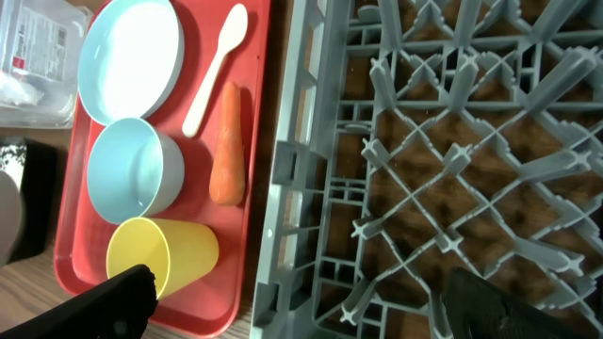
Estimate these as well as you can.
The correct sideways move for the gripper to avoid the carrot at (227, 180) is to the right.
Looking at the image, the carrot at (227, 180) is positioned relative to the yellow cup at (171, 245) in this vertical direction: up.
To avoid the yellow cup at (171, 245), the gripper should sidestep right.
